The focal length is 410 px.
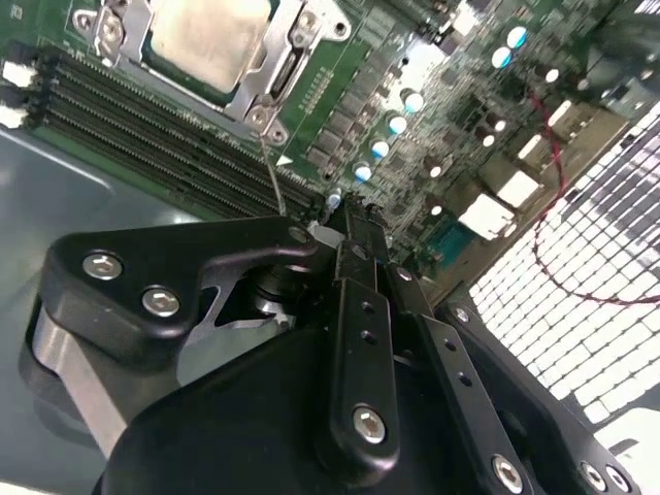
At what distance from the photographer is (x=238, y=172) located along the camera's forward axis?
20.9cm

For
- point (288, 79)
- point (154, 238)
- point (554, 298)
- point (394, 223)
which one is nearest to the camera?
point (154, 238)

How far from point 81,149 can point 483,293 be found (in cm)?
20.9

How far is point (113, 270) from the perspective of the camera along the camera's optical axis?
71 mm

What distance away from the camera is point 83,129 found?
0.195m

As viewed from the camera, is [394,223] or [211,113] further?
[394,223]

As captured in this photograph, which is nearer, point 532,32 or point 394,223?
point 532,32

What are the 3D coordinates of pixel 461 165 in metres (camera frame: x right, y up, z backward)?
(0.068, 0.041, -0.209)

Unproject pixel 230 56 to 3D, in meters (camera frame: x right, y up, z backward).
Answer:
(-0.042, 0.081, -0.174)

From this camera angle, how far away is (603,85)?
0.179m

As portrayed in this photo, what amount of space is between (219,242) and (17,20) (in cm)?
16.4

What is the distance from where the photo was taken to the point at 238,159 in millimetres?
205

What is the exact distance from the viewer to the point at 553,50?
7.13 inches

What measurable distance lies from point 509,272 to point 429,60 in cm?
10.3

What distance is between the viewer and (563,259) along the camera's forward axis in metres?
0.163

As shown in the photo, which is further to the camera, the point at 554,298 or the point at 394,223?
the point at 394,223

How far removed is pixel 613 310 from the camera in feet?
0.447

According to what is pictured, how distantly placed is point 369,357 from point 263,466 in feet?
0.091

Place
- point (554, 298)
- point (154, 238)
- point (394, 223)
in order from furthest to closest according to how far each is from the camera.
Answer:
1. point (394, 223)
2. point (554, 298)
3. point (154, 238)

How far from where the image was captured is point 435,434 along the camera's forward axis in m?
0.074

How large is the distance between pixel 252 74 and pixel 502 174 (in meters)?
0.123

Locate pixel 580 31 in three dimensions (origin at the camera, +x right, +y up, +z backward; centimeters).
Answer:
(11.1, 9.4, -17.7)

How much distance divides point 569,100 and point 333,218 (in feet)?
0.395
